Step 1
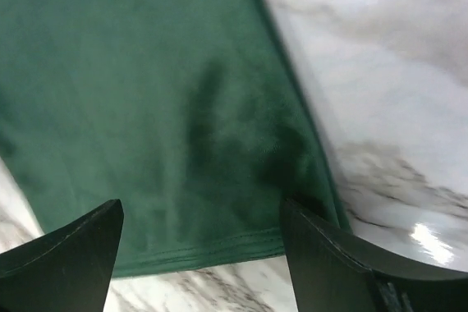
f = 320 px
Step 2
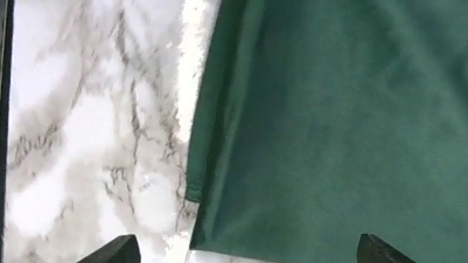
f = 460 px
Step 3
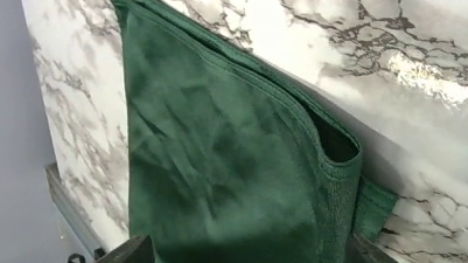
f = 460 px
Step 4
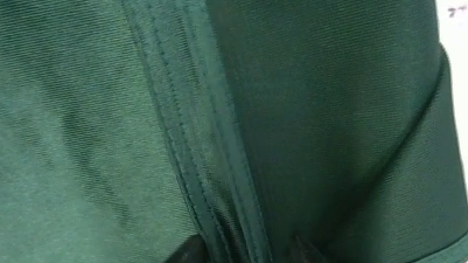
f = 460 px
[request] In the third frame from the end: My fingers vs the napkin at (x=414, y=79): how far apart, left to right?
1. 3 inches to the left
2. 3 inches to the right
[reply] 2. 3 inches to the right
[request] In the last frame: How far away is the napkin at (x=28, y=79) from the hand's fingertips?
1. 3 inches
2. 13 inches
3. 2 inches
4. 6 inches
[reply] 1. 3 inches
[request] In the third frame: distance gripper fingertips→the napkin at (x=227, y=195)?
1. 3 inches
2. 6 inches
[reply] 2. 6 inches
